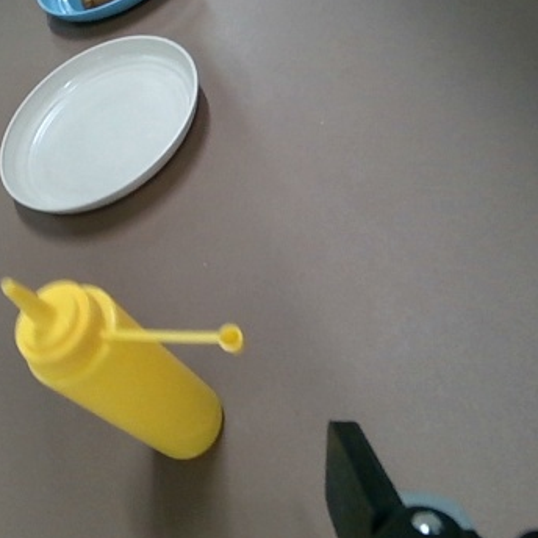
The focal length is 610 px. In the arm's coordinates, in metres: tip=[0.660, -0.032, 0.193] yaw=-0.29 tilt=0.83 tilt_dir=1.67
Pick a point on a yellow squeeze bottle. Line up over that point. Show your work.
Yellow squeeze bottle: at (85, 349)
Where the gripper would land: (318, 533)
Offset right in the picture ≈ -0.059 m
Offset up in the picture ≈ 0.055 m
Picture right, in the arm's axes = (cos(yaw), sin(yaw)) = (cos(-0.29), sin(-0.29)) = (0.958, -0.286)
Picture up, in the arm's axes = (-sin(yaw), cos(yaw)) = (0.286, 0.958)
Move = offset right × picture right + offset up × picture up = -0.059 × (0.958, -0.286) + 0.055 × (0.286, 0.958) = (-0.041, 0.070) m
Goal = tip + move = (0.660, -0.032) + (-0.041, 0.070) = (0.619, 0.038) m
Distance to move = √((-0.041)² + 0.070²) = 0.081 m
Lined up already (within 0.02 m)? 0.081 ≥ 0.02, so no
